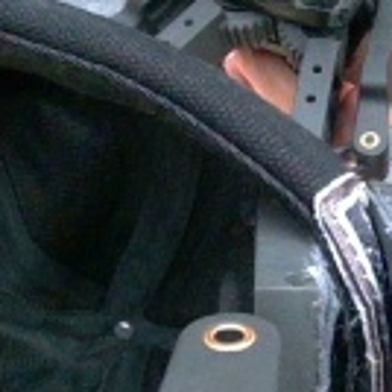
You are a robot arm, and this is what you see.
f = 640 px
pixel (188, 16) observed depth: 210 millimetres
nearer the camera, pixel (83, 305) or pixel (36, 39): pixel (36, 39)
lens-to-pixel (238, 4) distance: 208 millimetres
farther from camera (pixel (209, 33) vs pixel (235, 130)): pixel (209, 33)
